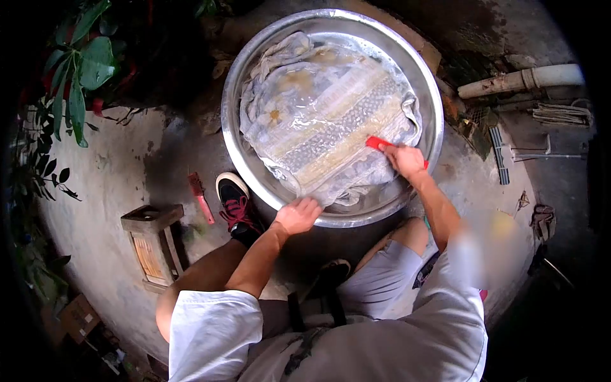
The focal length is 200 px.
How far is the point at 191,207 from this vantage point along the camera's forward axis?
683 mm

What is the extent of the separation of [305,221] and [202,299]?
30.3 cm

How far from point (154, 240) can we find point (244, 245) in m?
0.362

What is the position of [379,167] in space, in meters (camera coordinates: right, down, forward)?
(0.235, -0.051, 0.582)

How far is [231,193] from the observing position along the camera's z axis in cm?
59.4

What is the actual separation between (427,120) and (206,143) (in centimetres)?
78.6

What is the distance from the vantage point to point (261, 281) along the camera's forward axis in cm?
31.8

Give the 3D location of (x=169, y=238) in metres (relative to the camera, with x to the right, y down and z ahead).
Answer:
(-0.521, 0.210, 0.595)

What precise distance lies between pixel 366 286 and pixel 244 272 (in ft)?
1.134

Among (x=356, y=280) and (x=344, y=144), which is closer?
(x=356, y=280)

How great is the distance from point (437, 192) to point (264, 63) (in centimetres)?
56.9

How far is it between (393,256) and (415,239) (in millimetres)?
99

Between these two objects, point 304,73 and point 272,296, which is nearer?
point 304,73

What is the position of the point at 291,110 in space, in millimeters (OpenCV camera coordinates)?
(-39, -216, 546)

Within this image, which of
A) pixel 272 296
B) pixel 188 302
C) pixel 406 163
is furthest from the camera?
pixel 272 296

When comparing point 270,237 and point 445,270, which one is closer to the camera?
point 445,270

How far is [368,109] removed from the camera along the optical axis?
54.6 cm

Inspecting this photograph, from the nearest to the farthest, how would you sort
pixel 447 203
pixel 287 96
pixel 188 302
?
pixel 188 302
pixel 447 203
pixel 287 96

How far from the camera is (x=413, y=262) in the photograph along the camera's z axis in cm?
50.0

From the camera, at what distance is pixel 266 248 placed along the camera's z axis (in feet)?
1.241

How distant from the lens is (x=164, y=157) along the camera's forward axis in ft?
2.106

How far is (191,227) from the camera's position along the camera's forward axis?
0.700 m

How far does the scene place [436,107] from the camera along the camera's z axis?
48.4 centimetres
